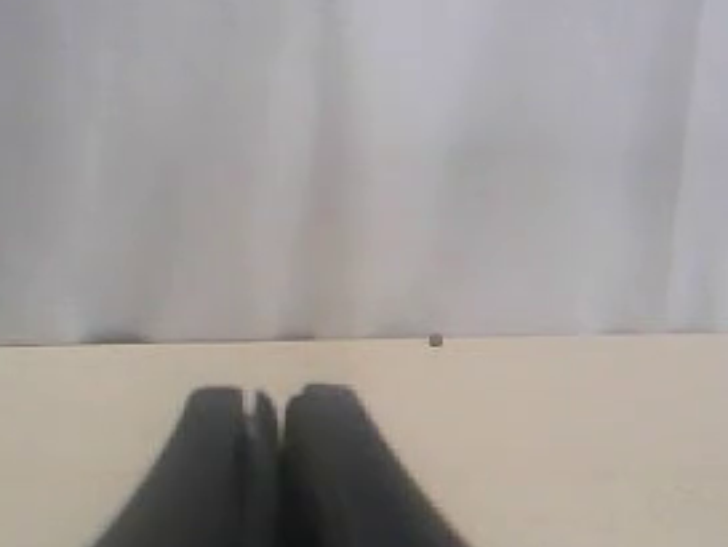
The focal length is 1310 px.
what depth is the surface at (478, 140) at That's 27.8 inches.
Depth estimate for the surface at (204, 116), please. I'd estimate 27.0 inches.
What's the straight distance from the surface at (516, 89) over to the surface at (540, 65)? It comes to 0.7 inches.
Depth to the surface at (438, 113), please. Around 27.4 inches.
